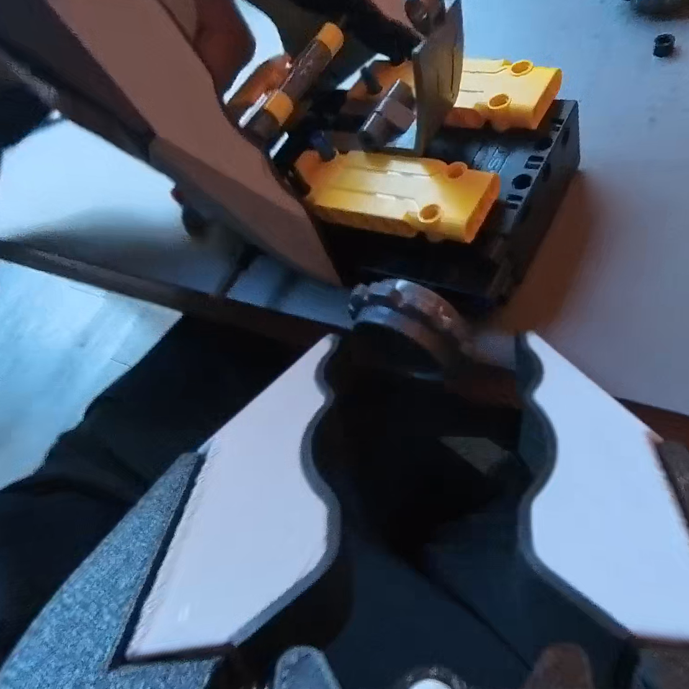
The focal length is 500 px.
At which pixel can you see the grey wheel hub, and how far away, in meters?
(407, 316), 0.134 meters

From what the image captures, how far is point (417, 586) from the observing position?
0.22 m

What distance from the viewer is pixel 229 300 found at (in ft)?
0.70

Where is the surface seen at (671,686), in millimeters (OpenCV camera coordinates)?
(37, 39, 48)

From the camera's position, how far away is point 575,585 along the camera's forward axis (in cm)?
6.1

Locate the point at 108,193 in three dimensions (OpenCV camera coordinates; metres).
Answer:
(-0.115, -0.074, 0.291)

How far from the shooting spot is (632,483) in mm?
76

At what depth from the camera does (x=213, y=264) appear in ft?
0.75

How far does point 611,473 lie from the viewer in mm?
78

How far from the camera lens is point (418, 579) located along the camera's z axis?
22.1cm

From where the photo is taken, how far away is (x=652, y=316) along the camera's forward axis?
0.13 metres
